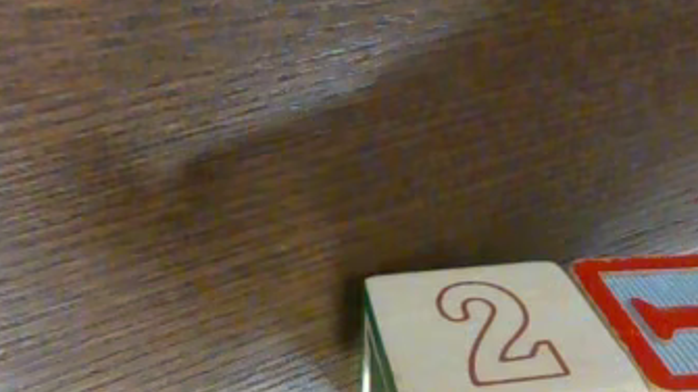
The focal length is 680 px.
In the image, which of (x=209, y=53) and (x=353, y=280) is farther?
(x=353, y=280)

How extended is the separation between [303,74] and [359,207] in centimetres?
2.2

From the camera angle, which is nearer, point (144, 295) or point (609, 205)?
point (144, 295)

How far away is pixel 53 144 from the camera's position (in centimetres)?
7.6

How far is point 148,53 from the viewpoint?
0.08 meters

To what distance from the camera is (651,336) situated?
0.09m

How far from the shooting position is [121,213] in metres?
0.08

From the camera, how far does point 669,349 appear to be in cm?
8.6

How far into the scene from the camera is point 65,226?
8.1 cm

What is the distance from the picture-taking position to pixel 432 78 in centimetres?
9.2

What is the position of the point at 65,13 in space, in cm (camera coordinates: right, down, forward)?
(-3.0, -1.9, 7.1)

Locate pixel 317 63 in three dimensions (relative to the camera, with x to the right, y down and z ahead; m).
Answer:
(-0.004, -0.017, 0.085)

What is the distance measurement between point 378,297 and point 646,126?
0.06 m

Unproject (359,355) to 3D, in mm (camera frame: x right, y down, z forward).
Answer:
(2, 26, 109)

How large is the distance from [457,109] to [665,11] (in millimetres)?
38

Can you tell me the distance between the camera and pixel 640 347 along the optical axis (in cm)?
8.6

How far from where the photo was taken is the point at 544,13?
94mm

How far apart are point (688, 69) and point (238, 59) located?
75mm

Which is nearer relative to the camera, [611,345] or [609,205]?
[611,345]

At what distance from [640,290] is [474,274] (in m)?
0.02
